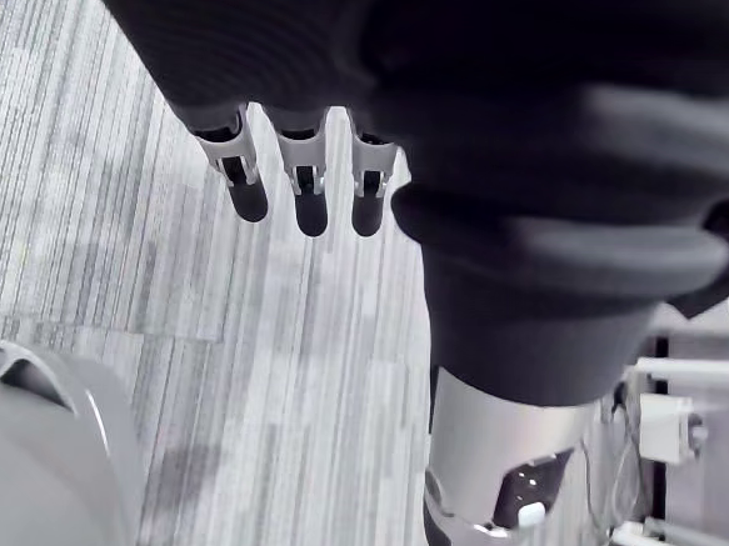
Q: Range to the surface at (201, 365)? Use cm.
A: 60.4
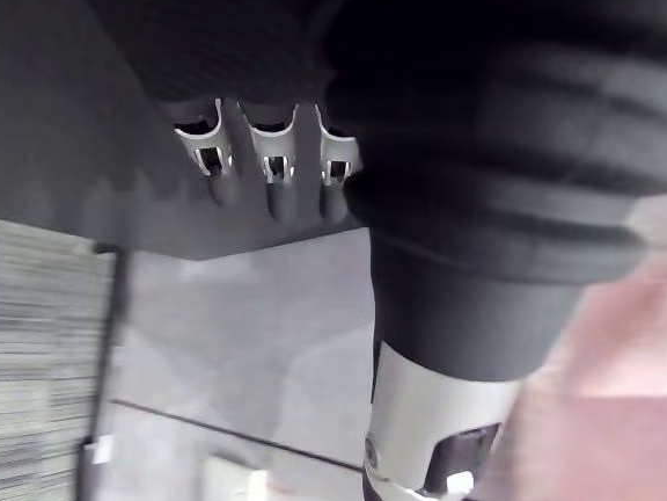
Q: Range to the surface at (385, 455)? Use cm.
A: 9.9
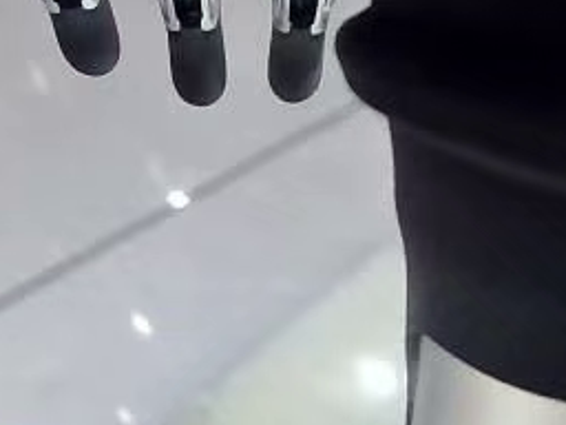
Q: Range to the surface at (16, 392)? Use cm.
A: 65.0
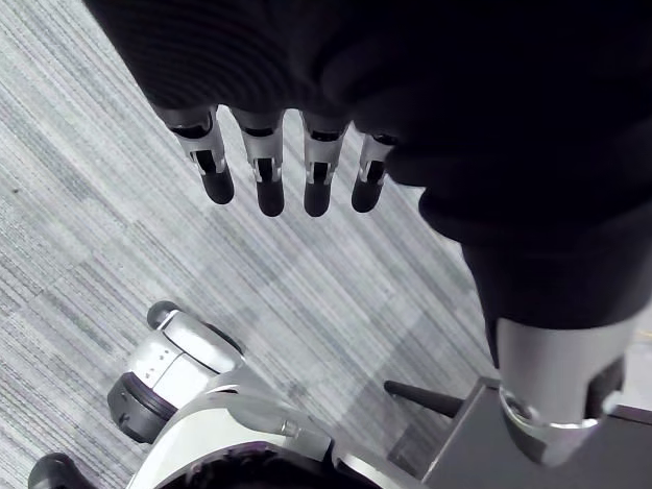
Q: Range to the surface at (104, 190)? Use cm.
A: 55.2
